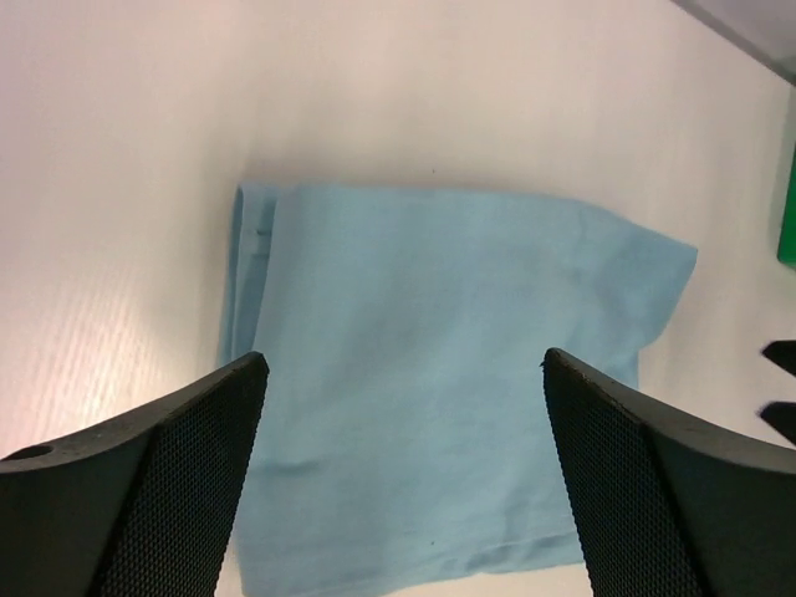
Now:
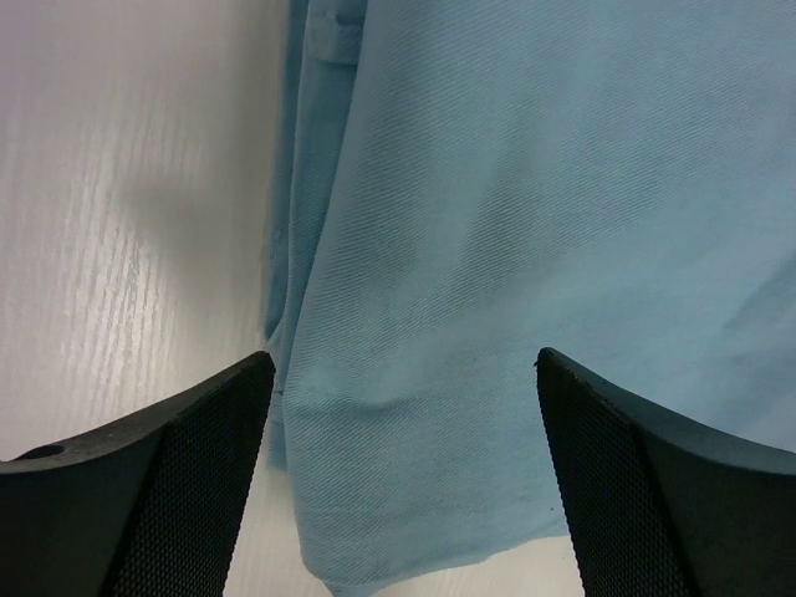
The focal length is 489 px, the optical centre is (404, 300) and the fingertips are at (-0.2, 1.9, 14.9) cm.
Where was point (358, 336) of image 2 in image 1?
[276, 414]
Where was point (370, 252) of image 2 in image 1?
[281, 357]
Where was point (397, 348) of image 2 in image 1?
[303, 422]
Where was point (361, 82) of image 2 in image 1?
[271, 265]
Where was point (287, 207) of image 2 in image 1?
[231, 337]
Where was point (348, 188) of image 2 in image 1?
[266, 323]
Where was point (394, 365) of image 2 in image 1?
[303, 434]
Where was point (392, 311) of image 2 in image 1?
[297, 396]
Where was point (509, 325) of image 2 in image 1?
[382, 403]
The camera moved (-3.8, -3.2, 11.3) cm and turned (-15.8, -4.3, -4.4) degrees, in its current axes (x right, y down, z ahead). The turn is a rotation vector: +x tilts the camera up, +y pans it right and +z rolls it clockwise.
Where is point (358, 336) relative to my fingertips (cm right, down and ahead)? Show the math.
Same point in image 1: (276, 414)
Lens distortion: small
Corrected for the turn = (276, 414) rotated by (15.8, 4.3, 4.4) degrees = (314, 268)
Disparity in y = 268 - 336 = -68 px
Pixels from centre = 268 - 300 = -32 px
Depth = (focal length * move down - pixels from centre * move ahead) / disparity = (489 * (-3.2) - (-32) * 11.3) / (-68) = (-1564.8 - (-361.6)) / (-68) = -1203.2 / (-68) = 17.7 cm
Right of the camera = (x - centre x) * depth / focal length = (358 - 404) * 17.7 / 489 = -1.7 cm
Down from the camera = (y - centre y) * depth / focal length = (336 - 300) * 17.7 / 489 = 1.3 cm
Offset = (right, down, depth) - fingertips = (-1.7, 1.3, 17.7) - (-0.2, 1.9, 14.9) = (-1.5, -0.6, 2.8) cm
Between the fingers? no
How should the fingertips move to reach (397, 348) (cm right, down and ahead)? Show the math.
Same point in image 1: (303, 422)
Lens distortion: small
Corrected for the turn = (303, 422) rotated by (15.8, 4.3, 4.4) degrees = (340, 278)
Disparity in y = 278 - 348 = -70 px
Pixels from centre = 278 - 300 = -22 px
Depth = (focal length * move down - pixels from centre * move ahead) / disparity = (489 * (-3.2) - (-22) * 11.3) / (-70) = (-1564.8 - (-248.6)) / (-70) = -1316.2 / (-70) = 18.8 cm
Right of the camera = (x - centre x) * depth / focal length = (397 - 404) * 18.8 / 489 = -0.3 cm
Down from the camera = (y - centre y) * depth / focal length = (348 - 300) * 18.8 / 489 = 1.8 cm
Offset = (right, down, depth) - fingertips = (-0.3, 1.8, 18.8) - (-0.2, 1.9, 14.9) = (-0.1, -0.1, 3.9) cm
Between the fingers? no
